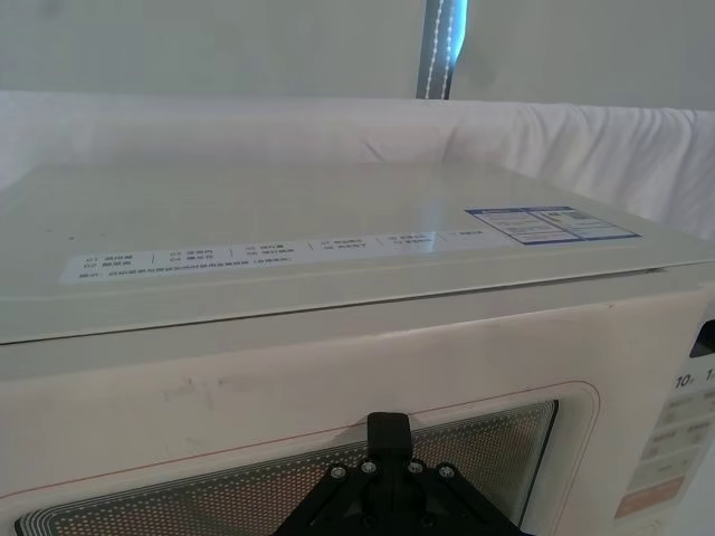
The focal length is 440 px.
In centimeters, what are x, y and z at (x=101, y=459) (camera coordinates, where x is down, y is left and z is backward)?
(6.8, 9.3, -15.7)

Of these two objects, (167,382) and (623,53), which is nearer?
(167,382)

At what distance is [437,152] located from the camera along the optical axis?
467 mm

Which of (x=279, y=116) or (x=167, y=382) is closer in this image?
(x=167, y=382)

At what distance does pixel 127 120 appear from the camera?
36.8cm

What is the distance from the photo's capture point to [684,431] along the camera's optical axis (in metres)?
0.267

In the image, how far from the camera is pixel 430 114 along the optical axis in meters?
0.455

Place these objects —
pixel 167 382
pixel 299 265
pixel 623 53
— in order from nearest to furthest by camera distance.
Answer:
pixel 167 382 → pixel 299 265 → pixel 623 53

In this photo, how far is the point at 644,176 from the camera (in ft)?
1.896

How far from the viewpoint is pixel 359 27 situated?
63.3 cm

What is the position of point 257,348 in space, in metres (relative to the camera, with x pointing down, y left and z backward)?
(0.029, 0.037, -0.160)

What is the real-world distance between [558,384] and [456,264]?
72 millimetres

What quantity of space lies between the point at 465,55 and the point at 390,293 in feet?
2.066

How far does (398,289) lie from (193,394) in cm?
8.9

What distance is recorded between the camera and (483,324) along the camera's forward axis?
0.177 meters

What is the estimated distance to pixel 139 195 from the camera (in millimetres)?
295

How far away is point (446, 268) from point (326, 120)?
261mm

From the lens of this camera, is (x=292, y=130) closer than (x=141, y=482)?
No

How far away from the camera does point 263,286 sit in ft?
0.611

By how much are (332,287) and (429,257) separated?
5.9 centimetres

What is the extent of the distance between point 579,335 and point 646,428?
0.328 ft

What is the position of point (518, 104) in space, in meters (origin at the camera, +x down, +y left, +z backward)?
(-0.186, -0.179, -0.497)

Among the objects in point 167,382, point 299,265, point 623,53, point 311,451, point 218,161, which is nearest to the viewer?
point 167,382
